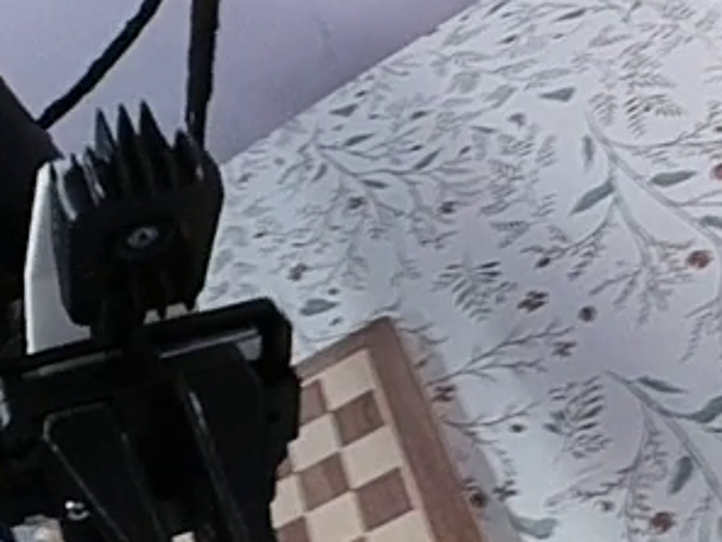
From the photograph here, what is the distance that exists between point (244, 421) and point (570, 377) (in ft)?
0.93

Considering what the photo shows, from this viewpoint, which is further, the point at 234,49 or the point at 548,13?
the point at 234,49

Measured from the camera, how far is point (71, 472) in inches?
7.41

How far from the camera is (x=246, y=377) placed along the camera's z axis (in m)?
0.22

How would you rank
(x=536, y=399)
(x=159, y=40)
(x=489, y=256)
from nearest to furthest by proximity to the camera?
(x=536, y=399), (x=489, y=256), (x=159, y=40)

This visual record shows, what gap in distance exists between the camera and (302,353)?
57.3 cm

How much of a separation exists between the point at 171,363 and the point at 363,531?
234 mm

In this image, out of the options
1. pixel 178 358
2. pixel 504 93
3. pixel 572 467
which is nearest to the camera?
pixel 178 358

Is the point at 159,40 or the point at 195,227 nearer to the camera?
the point at 195,227

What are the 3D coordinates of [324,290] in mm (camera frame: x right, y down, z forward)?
(-27, 14, 610)

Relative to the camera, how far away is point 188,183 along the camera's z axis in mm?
176

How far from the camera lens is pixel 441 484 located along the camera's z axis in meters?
0.41

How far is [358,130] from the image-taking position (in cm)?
74.4

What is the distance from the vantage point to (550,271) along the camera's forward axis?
51.2 centimetres

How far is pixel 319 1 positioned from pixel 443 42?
0.14 meters

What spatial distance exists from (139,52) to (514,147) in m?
0.40

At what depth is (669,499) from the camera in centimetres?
37.1

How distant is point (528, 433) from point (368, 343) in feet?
0.39

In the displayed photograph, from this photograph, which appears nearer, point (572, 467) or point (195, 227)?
point (195, 227)

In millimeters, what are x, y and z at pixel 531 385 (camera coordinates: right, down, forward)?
(96, 64, 459)

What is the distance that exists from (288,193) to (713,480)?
0.46m

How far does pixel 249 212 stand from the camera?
0.74m

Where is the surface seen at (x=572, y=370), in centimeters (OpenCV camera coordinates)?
(11.9, 5.5, 45.3)
